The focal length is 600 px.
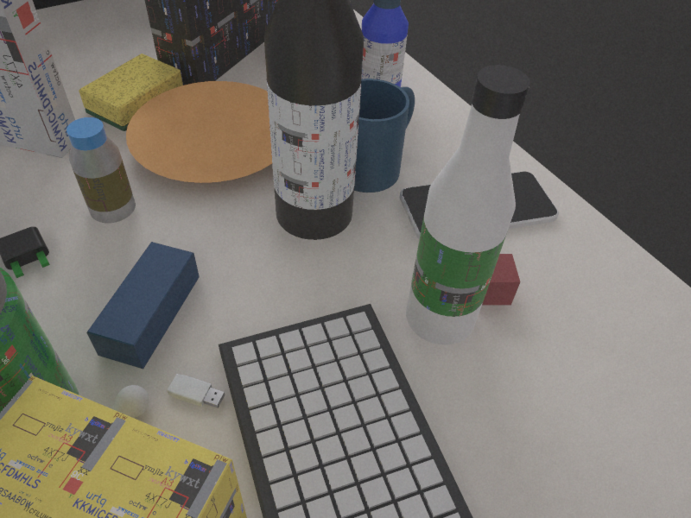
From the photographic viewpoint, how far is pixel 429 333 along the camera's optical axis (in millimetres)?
493

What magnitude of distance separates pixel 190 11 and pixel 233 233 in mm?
264

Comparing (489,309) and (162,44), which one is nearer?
(489,309)

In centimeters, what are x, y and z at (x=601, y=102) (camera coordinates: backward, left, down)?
(-188.5, -80.2, -49.1)

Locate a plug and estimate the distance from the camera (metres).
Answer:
[23, 249], 0.531 metres

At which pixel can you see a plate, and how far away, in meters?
(203, 132), 0.668 meters

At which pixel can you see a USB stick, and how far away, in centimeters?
[194, 391], 45.4 centimeters

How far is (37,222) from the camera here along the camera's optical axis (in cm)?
57.4

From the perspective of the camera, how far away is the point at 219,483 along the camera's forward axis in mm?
320

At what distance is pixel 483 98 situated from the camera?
34.5cm

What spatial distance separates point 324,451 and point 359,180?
0.944ft

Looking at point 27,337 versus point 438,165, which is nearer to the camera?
point 27,337

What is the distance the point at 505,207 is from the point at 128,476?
277 millimetres

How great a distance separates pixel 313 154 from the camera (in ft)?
1.624

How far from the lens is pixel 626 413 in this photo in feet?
1.524

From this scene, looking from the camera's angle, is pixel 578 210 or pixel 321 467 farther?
pixel 578 210

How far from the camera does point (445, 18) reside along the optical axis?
86.88 inches

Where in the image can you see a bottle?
(468, 213)

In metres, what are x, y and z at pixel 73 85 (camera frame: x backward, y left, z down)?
(-0.725, 0.327, -0.209)

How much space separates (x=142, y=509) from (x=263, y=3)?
65.1 centimetres

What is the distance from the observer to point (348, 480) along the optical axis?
405 mm
